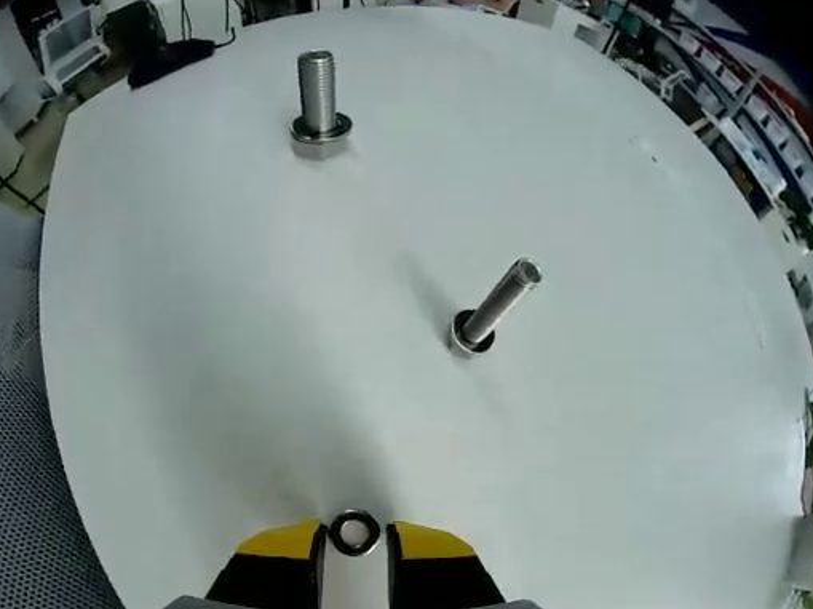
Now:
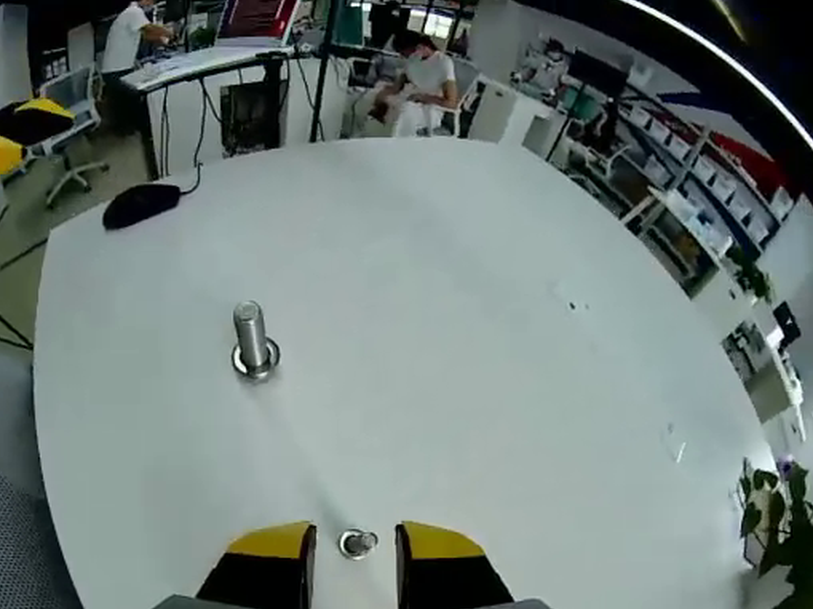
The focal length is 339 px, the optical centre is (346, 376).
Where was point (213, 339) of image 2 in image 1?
[262, 133]
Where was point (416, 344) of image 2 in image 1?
[506, 144]
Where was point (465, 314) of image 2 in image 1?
[551, 133]
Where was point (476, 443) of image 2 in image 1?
[592, 249]
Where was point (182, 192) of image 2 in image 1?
[217, 45]
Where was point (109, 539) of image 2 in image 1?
[109, 373]
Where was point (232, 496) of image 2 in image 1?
[287, 282]
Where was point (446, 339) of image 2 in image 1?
[537, 147]
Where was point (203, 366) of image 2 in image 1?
[250, 156]
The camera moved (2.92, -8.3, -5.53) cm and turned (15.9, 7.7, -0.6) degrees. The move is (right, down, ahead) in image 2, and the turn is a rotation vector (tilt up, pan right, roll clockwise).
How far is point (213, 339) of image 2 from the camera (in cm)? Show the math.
In image 1: (262, 133)
Lens distortion: too large to triangulate
Estimated depth: about 27.2 cm
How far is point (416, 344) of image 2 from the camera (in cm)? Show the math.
In image 1: (506, 144)
Lens distortion: too large to triangulate
Estimated depth: about 29.5 cm
